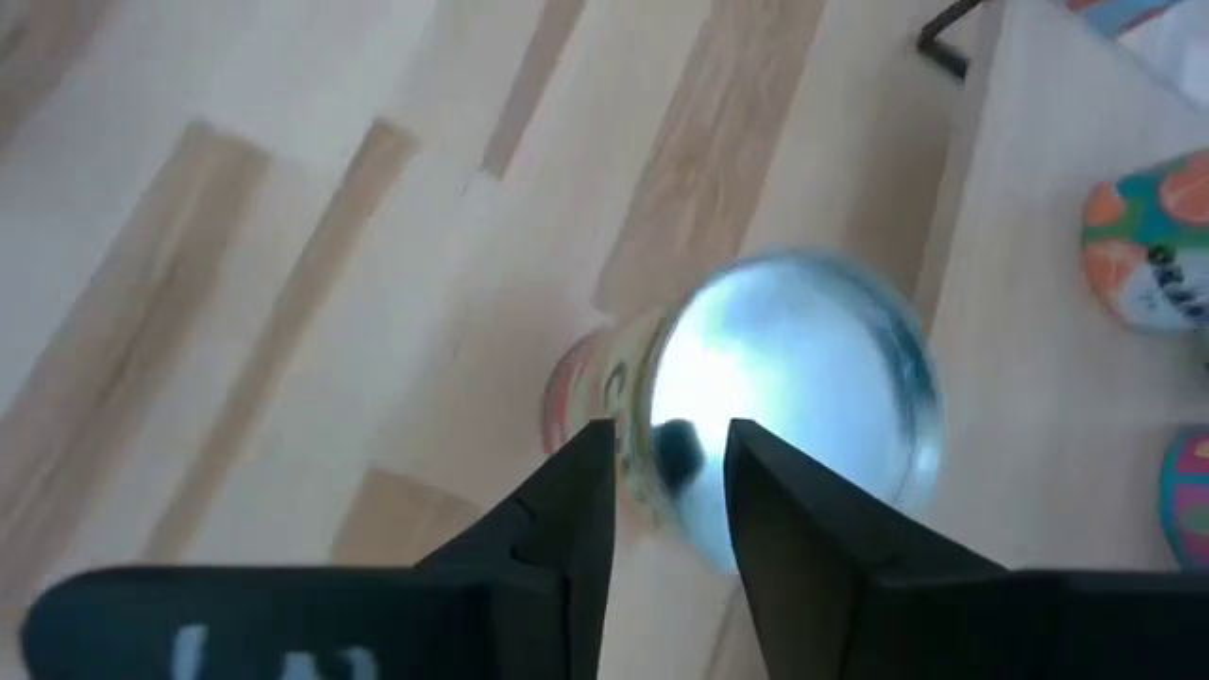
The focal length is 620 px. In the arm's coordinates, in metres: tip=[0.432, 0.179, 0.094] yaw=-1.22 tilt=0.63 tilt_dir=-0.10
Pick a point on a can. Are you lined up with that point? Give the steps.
Can: at (786, 348)
Where the gripper would land if it went straight down: (662, 449)
Error right in the picture ≈ 0.027 m
Error up in the picture ≈ 0.021 m
Picture right, in the arm's axes = (cos(yaw), sin(yaw)) = (cos(-1.22), sin(-1.22)) = (0.344, -0.939)
Picture up, in the arm's axes = (-sin(yaw), cos(yaw)) = (0.939, 0.344)
Move = error right × picture right + error up × picture up = 0.027 × (0.344, -0.939) + 0.021 × (0.939, 0.344) = (0.029, -0.018) m
New position = tip + move = (0.432, 0.179) + (0.029, -0.018) = (0.461, 0.161) m
Distance to move = √(0.029² + (-0.018)²) = 0.034 m
Lined up (within 0.02 m)? 0.034 ≥ 0.02, so no
